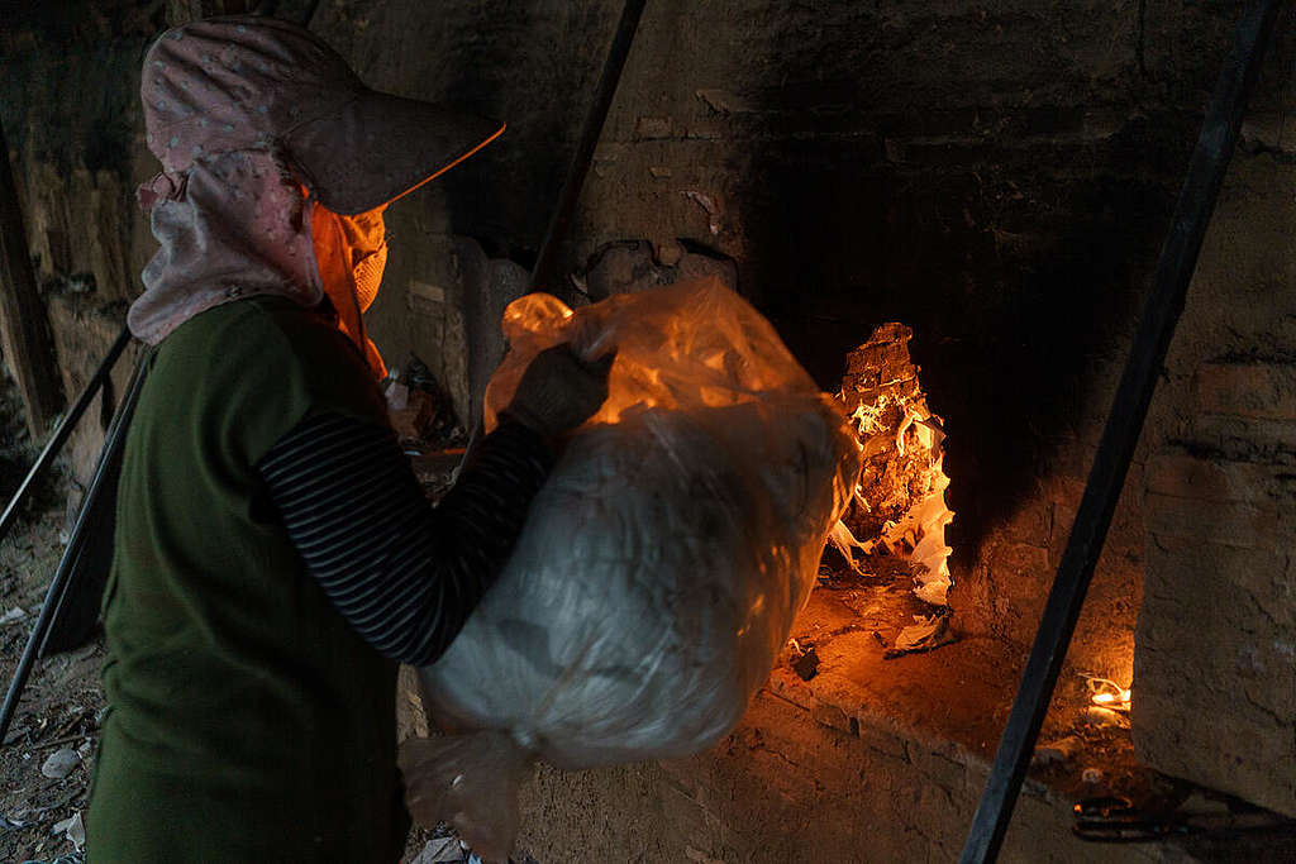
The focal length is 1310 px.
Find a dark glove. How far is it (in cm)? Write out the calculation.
Position in the image: (560, 391)
Endpoints: (517, 420), (614, 356)
Apparent size = √((614 - 517)² + (420 - 356)²) = 116 px
Physical size ≈ 10.7 cm
Depth = focal length · physical size / apparent size = 1310 · 10.7 / 116 = 120.8 cm
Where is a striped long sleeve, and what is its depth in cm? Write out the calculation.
Position in the image: (400, 528)
Endpoints: (271, 493), (506, 553)
Apparent size = √((506 - 271)² + (553 - 493)²) = 243 px
Physical size ≈ 19.4 cm
Depth = focal length · physical size / apparent size = 1310 · 19.4 / 243 = 104.6 cm
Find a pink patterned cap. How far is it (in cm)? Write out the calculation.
Position in the image: (295, 111)
Endpoints: (146, 67), (465, 158)
Apparent size = √((465 - 146)² + (158 - 67)²) = 332 px
Physical size ≈ 29.1 cm
Depth = focal length · physical size / apparent size = 1310 · 29.1 / 332 = 114.8 cm
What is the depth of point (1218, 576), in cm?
136.5
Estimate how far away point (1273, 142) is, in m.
1.337
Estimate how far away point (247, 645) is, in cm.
109.1
